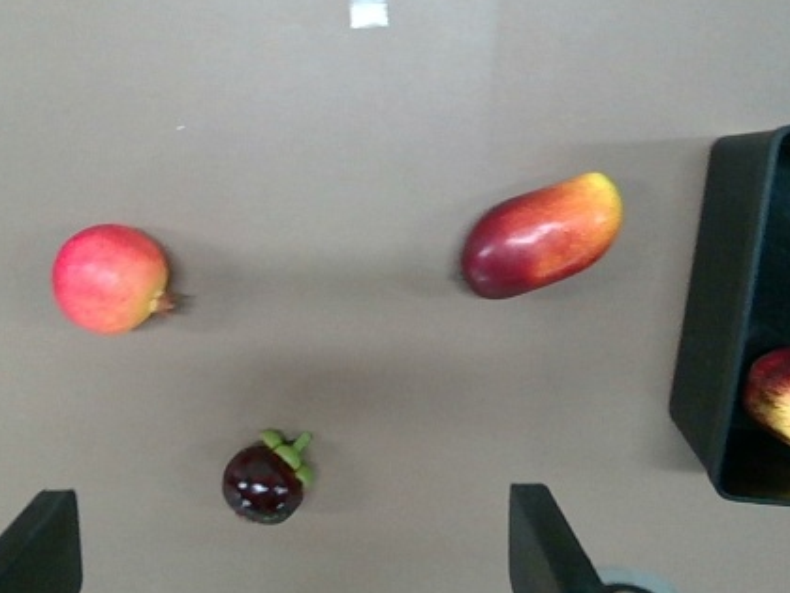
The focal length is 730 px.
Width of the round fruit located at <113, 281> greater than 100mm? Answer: No
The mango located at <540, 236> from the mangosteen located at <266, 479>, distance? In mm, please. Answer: 261mm
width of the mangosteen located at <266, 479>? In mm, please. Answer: 64mm
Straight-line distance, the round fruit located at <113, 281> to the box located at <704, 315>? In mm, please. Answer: 409mm
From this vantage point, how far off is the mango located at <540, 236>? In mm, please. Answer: 485mm
